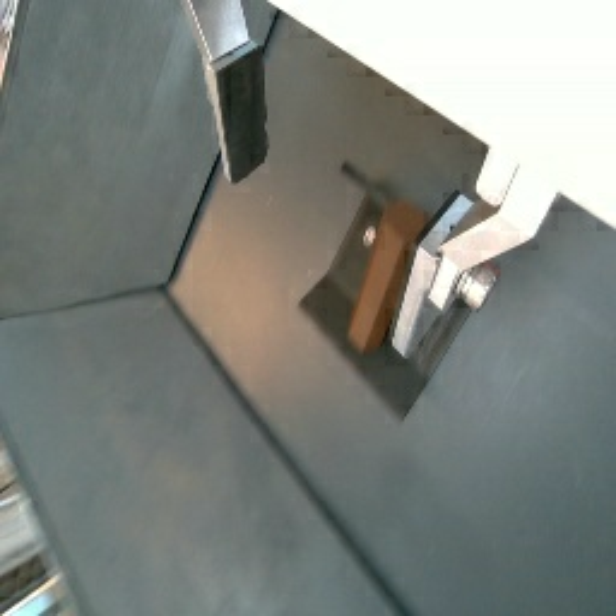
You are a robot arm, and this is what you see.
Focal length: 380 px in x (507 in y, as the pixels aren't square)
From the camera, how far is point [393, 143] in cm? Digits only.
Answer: 33.8
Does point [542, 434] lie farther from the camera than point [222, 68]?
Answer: yes
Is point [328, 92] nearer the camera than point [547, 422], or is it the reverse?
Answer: point [547, 422]
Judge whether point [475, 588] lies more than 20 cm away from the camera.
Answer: yes
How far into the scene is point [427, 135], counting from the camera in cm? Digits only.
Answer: 32.5
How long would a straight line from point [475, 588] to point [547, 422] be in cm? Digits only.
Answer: 12.5
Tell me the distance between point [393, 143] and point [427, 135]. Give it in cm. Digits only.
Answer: 2.9
